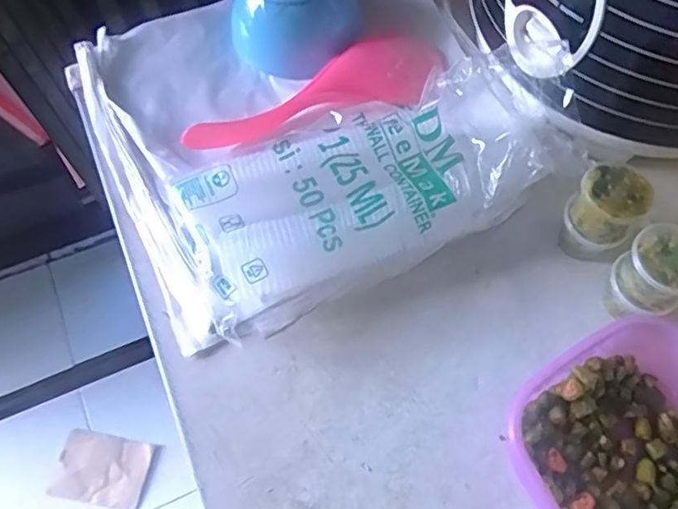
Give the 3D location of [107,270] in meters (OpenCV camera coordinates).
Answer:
(-0.538, 0.036, 1.417)

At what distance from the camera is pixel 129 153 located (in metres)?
0.411

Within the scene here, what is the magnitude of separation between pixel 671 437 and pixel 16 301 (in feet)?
4.516

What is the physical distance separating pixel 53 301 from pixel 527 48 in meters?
1.269

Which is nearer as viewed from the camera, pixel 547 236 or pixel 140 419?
pixel 547 236

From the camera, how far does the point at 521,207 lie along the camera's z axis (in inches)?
15.83

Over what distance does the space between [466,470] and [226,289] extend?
167mm

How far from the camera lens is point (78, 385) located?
1.264 meters

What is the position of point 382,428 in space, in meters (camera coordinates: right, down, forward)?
(0.025, 0.099, 0.344)

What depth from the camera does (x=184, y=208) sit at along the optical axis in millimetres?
355

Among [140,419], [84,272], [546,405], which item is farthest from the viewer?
[84,272]

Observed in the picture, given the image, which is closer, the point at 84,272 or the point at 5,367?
the point at 5,367

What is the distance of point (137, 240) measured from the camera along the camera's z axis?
39.4 cm

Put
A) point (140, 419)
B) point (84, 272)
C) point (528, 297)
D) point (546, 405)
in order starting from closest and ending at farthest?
point (546, 405)
point (528, 297)
point (140, 419)
point (84, 272)

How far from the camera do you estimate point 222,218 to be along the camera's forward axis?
1.151 ft

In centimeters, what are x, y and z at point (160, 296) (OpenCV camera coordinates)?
(-11.1, 2.6, 37.8)

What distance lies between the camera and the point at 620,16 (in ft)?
1.047

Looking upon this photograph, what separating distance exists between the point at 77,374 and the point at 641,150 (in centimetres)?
119.1

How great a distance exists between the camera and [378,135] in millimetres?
368

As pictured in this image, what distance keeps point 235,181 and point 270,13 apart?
0.472 ft

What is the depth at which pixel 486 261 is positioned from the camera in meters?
0.386

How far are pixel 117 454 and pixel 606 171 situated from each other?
1.158m
